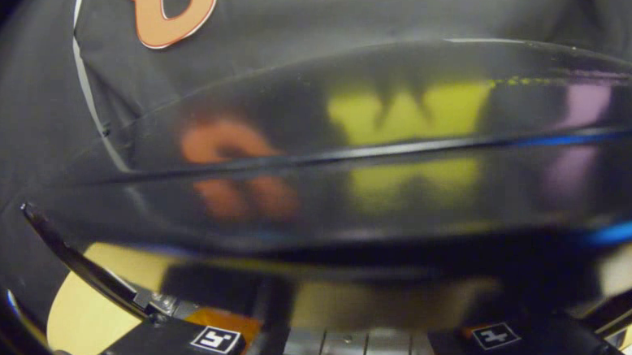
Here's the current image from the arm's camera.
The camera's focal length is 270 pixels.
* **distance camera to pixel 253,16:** 45.0 centimetres
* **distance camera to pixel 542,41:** 31.2 centimetres
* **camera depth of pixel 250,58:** 49.9 centimetres
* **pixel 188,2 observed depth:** 44.5 centimetres
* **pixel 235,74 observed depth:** 52.1 centimetres
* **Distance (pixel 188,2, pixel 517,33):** 75.1 centimetres
